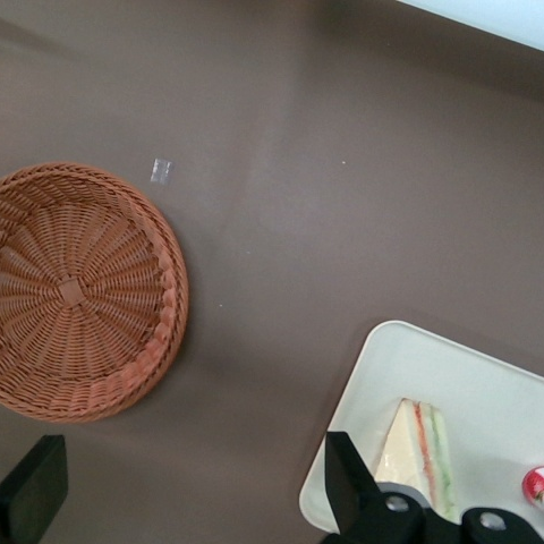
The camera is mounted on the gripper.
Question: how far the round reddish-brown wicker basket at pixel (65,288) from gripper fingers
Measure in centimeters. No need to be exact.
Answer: 42

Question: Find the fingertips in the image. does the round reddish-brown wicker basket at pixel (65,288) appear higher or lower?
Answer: higher

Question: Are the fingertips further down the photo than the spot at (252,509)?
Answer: no

